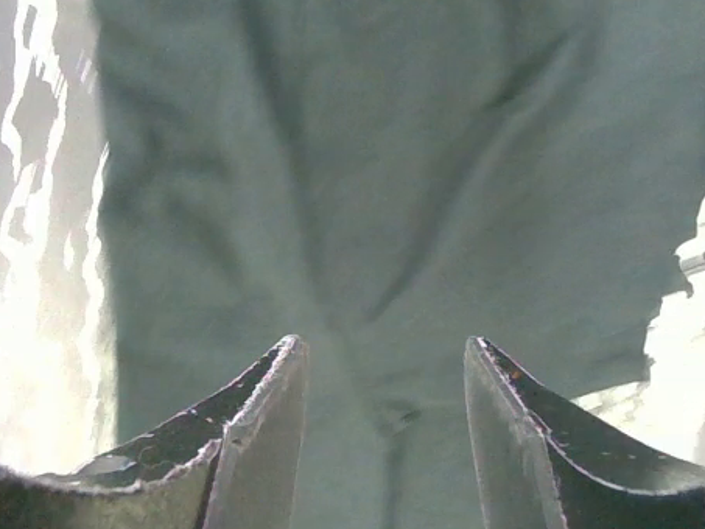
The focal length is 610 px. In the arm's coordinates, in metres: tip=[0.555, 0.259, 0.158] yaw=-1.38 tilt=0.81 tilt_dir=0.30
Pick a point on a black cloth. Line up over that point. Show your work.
Black cloth: at (413, 122)
Going straight down, the gripper lands at: (420, 295)
Error right in the image ≈ -0.003 m
Error up in the image ≈ 0.079 m
Image right, in the arm's axes = (cos(yaw), sin(yaw)) = (cos(-1.38), sin(-1.38)) = (0.190, -0.982)
Image up, in the arm's axes = (-sin(yaw), cos(yaw)) = (0.982, 0.190)
Move = error right · image right + error up · image up = -0.003 · (0.190, -0.982) + 0.079 · (0.982, 0.190) = (0.077, 0.018) m
New position = tip + move = (0.555, 0.259) + (0.077, 0.018) = (0.632, 0.277) m
Length of the move = √(0.077² + 0.018²) = 0.079 m
Lined up before the move (within 0.02 m)? 0.079 ≥ 0.02, so no
